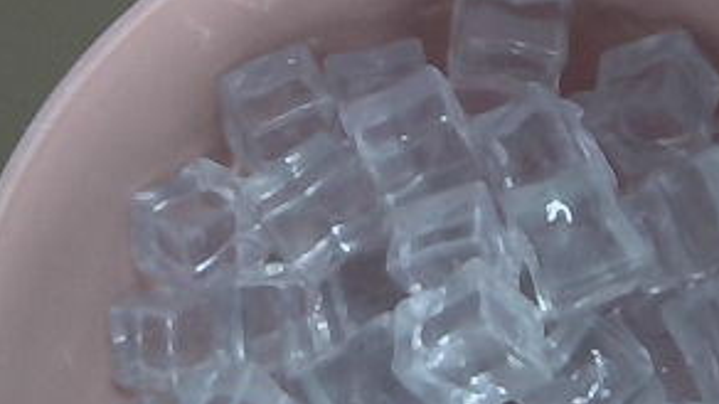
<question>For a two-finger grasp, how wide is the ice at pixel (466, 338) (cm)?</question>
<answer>It measures about 3.1 cm.</answer>
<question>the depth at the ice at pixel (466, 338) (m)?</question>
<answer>Close to 0.225 m.</answer>
